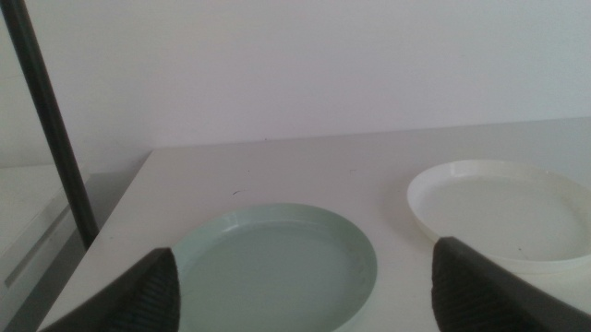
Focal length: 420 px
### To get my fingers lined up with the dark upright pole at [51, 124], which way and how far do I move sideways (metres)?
Left 0.232 m

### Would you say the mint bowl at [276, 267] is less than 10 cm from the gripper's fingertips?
No

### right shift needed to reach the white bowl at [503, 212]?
Yes

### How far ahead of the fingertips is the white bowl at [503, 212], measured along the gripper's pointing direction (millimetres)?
288 mm

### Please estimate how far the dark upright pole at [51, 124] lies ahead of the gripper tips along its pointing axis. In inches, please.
11.1 in

